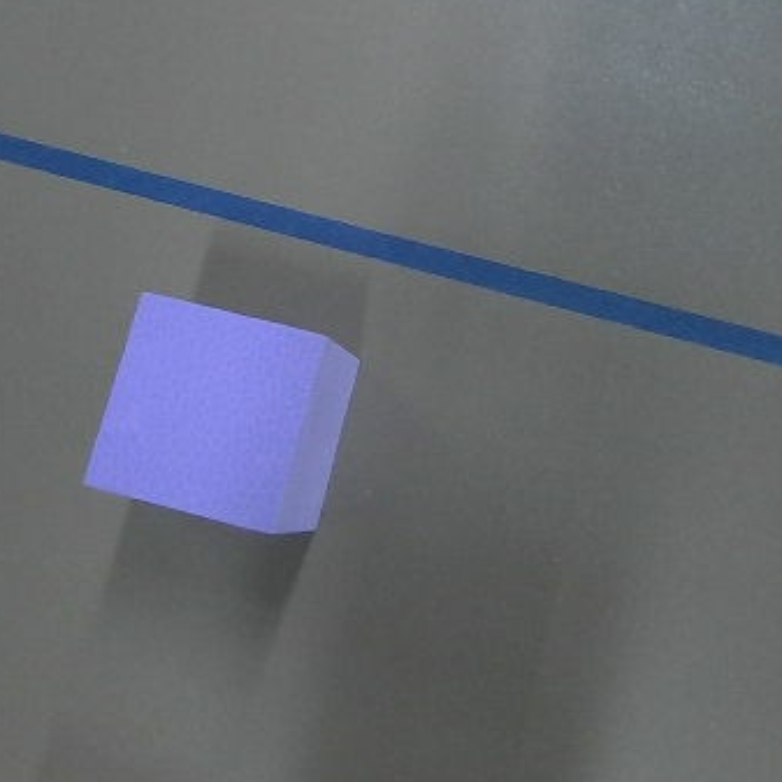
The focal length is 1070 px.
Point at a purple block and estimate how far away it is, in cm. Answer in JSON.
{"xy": [228, 404], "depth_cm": 32.2}
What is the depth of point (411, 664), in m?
0.36
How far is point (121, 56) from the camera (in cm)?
41.8
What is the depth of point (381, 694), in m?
0.36
